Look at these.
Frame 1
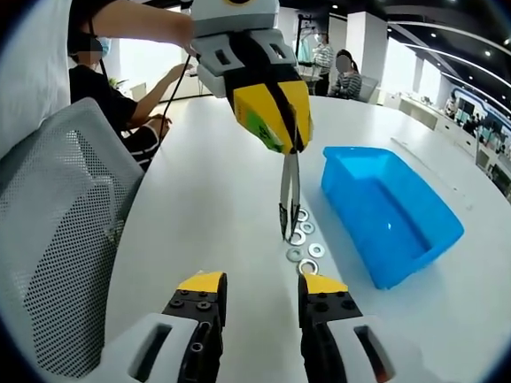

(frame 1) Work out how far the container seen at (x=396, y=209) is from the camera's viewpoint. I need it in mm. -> 195
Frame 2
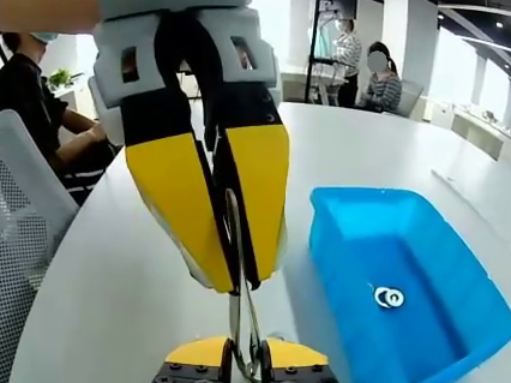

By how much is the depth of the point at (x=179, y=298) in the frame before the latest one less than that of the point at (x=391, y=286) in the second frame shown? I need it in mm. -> 100
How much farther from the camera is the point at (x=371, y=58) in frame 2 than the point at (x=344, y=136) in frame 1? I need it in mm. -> 1481
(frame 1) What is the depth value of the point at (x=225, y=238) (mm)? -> 172
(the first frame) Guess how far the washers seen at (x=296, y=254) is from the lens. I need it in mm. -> 158
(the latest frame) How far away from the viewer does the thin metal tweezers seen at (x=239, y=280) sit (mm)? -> 66
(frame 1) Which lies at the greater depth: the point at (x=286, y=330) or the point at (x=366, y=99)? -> point at (x=366, y=99)
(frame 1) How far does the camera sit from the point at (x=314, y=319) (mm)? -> 59
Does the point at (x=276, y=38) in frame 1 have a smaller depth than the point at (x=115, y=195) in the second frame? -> Yes.
